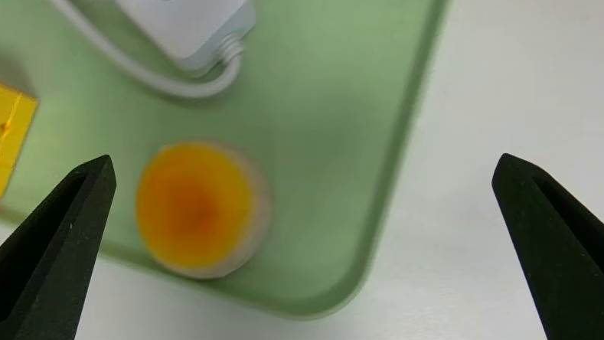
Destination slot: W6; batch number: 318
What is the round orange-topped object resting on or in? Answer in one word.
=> Tray
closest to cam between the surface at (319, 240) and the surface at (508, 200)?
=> the surface at (508, 200)
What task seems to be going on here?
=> A gripper seems to be picking up or placing items in a green tray.
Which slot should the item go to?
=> Slot W6
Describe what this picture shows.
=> A blurry view from above shows a green tray on a white surface, holding a round orange and cream object, a white device with a cable and part of a yellow item, with dark gripper fingers at both sides.
